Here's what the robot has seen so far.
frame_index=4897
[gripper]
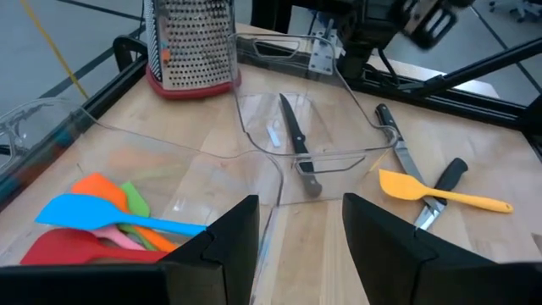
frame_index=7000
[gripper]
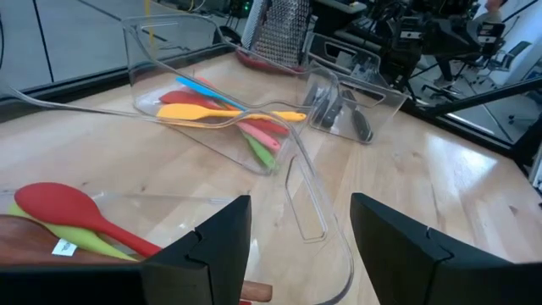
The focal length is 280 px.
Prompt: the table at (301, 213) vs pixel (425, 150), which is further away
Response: pixel (425, 150)

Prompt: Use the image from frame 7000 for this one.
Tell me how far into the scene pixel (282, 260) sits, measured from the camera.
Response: approximately 25.2 cm

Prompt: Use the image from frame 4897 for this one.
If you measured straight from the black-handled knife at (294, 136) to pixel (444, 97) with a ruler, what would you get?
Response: approximately 34.8 cm

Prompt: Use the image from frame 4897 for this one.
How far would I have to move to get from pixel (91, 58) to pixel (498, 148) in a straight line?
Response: approximately 242.9 cm

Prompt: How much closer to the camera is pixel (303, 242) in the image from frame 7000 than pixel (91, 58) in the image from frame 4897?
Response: 173.9 cm

